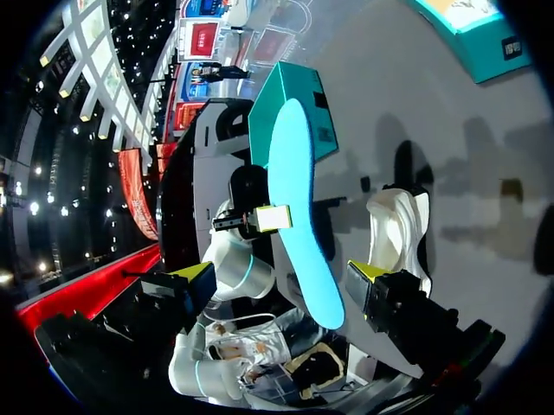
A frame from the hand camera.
Operator: If I drew a straight line from the surface at (166, 82) to the surface at (290, 211), how long would it be?
Robot: 8522mm
Operator: Is it the surface at (228, 245) or the surface at (290, 211) that's closer to the camera?
Robot: the surface at (290, 211)
Operator: How far is the surface at (166, 82) from me, looking through this camera?
Robot: 5350mm
Operator: Estimate the true distance between the surface at (228, 245) and the surface at (422, 171).
Robot: 426mm
Operator: Estimate the camera's range to the surface at (422, 171).
Robot: 257mm
Operator: Find the distance between the surface at (128, 229) and the camera.
Robot: 4593mm
